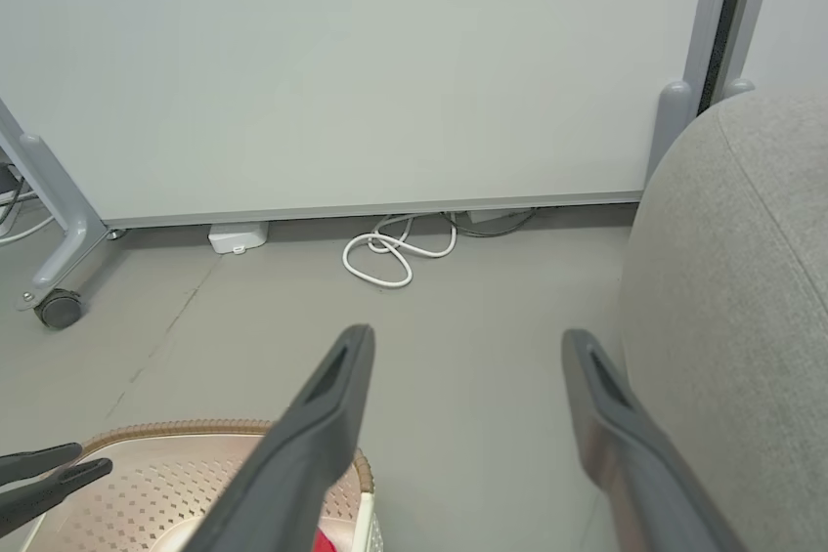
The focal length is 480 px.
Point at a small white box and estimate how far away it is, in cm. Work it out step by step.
Location: (231, 235)
Edges: (209, 239), (267, 236)
Size in pixels = √((267 - 209)² + (239 - 236)²) = 58 px
Physical size ≈ 9.8 cm
Depth = focal length × physical size / size in pixels = 480 × 9.8 / 58 = 81.1 cm
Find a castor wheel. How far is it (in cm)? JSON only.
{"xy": [58, 312], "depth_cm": 72.8}
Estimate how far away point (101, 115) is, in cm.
67.4
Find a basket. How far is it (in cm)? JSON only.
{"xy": [101, 548], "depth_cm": 42.1}
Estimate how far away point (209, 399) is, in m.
0.622
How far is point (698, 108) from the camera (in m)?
0.648
